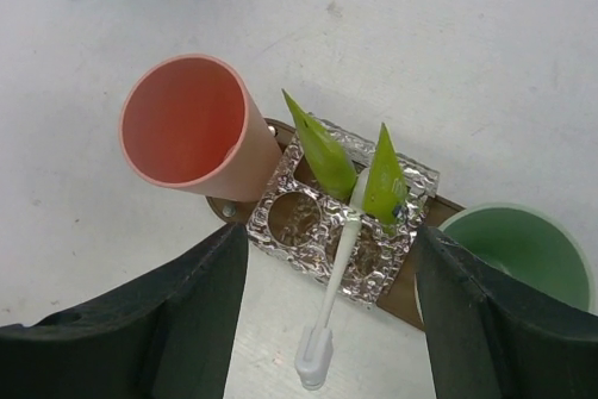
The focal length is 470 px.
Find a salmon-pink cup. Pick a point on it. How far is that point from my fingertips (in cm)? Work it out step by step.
Where the fingertips would meet: pixel (329, 236), depth: about 14.9 cm
Salmon-pink cup: pixel (195, 136), depth: about 37.1 cm
Ahead = object depth - fingertip depth = 37.1 - 14.9 = 22.2 cm
Right of the fingertips: about -11.0 cm
Down from the fingertips: about -5.1 cm
Straight-line distance = sqrt(ahead^2 + right^2 + down^2) = sqrt(22.2^2 + (-11.0)^2 + (-5.1)^2) = 25.3 cm
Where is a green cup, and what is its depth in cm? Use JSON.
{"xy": [516, 241], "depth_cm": 29.1}
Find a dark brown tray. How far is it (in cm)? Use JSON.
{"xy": [397, 303], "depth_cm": 36.5}
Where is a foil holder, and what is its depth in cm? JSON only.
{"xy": [297, 223], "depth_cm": 31.2}
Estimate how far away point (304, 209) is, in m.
0.313
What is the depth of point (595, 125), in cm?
39.5
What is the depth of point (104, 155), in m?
0.471
